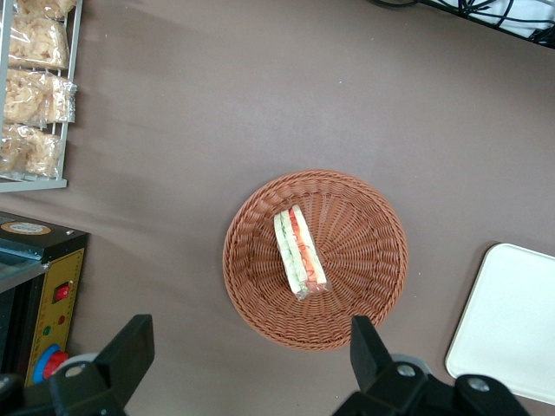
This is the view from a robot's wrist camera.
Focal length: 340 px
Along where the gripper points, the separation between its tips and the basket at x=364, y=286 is 39.4 centimeters.
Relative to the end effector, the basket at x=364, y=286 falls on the right.
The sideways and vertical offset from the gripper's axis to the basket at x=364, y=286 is 16.0 centimeters to the right and 14.2 centimeters down.
